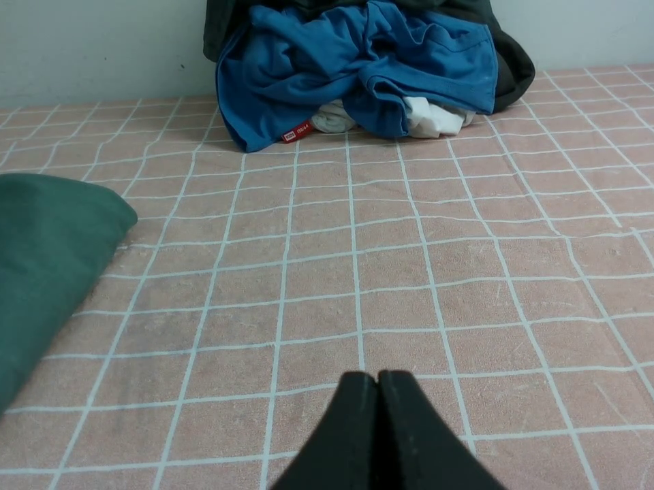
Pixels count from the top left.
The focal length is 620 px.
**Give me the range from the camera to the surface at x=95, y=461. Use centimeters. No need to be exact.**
30

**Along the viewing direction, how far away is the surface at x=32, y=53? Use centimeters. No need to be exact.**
74

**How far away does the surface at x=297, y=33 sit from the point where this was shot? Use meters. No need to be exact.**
0.55

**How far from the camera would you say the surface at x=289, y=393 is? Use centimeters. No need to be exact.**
33

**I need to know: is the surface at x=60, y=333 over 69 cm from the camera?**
no

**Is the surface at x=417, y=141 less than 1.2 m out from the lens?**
yes

